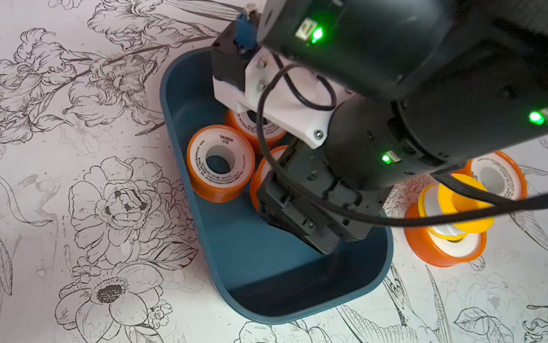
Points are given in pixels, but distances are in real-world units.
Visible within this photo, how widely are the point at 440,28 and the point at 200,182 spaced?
0.724 feet

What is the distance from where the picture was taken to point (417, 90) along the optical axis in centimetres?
15.7

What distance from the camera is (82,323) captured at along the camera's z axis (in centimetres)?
24.4

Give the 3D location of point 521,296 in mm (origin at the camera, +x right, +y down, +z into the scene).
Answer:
(253, 129, 410)

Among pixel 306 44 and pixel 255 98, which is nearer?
pixel 306 44

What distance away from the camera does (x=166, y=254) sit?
11.60 inches

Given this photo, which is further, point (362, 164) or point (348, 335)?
point (348, 335)

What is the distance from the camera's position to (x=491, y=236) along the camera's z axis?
0.43 meters

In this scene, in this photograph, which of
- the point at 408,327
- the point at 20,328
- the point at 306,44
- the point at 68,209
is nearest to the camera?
the point at 306,44

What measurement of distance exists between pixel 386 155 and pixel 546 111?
0.202ft

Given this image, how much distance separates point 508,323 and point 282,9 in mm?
408

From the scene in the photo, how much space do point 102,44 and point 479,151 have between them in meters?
0.37

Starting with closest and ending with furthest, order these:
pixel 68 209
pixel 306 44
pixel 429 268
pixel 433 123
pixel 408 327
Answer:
pixel 306 44, pixel 433 123, pixel 68 209, pixel 408 327, pixel 429 268

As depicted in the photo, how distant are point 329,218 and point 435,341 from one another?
226 millimetres

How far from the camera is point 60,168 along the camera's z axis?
0.950 feet

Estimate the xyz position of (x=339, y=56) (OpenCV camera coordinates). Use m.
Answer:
(0.022, -0.039, 0.136)

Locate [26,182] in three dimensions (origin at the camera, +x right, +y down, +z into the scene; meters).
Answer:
(-0.243, 0.008, 0.272)

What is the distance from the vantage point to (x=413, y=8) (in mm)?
128

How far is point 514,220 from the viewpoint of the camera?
450 millimetres

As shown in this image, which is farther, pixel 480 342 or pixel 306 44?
pixel 480 342

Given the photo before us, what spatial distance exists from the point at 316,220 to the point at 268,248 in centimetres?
11.8

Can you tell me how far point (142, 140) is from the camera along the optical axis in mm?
331

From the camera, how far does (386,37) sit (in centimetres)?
13.2
